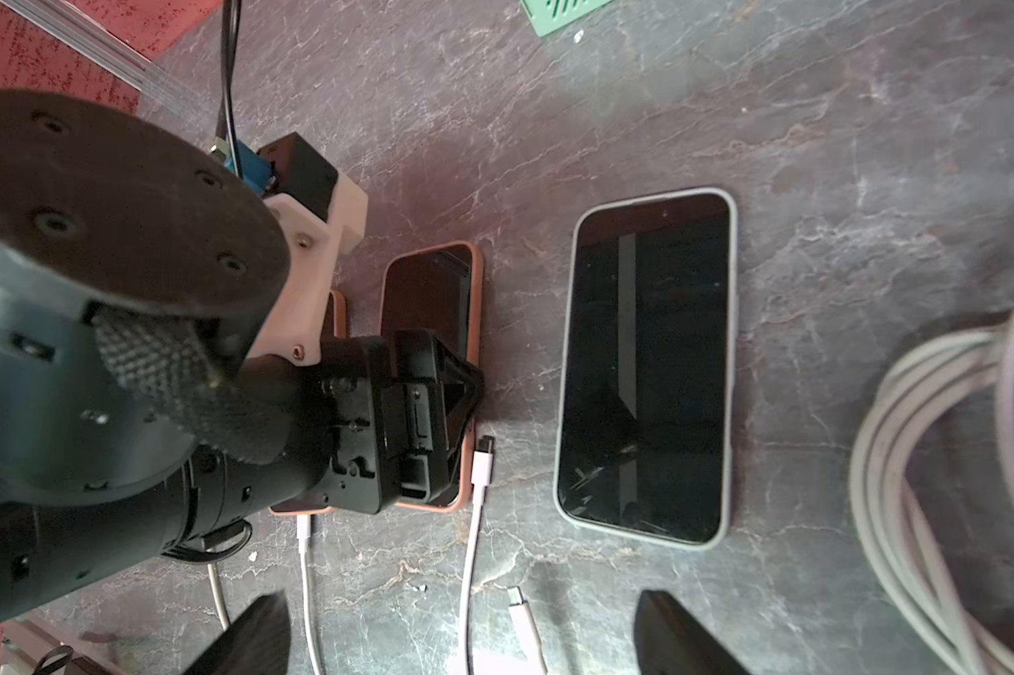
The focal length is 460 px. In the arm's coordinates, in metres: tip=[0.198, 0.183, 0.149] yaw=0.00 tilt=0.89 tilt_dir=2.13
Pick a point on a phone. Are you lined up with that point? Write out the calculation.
Phone: at (642, 467)
Going straight down, the gripper lands at: (627, 554)
Offset right in the image ≈ 0.011 m
Offset up in the image ≈ 0.036 m
Image right, in the arm's axes = (cos(yaw), sin(yaw)) = (cos(0.00), sin(0.00)) = (1.000, 0.000)
Image up, in the arm's axes = (-sin(yaw), cos(yaw)) = (0.000, 1.000)
Move = offset right × image right + offset up × image up = 0.011 × (1.000, 0.000) + 0.036 × (0.000, 1.000) = (0.011, 0.036) m
New position = tip + move = (0.198, 0.183) + (0.011, 0.036) = (0.209, 0.219) m
Length of the move = √(0.011² + 0.036²) = 0.038 m
Lined up (within 0.02 m)? 0.038 ≥ 0.02, so no
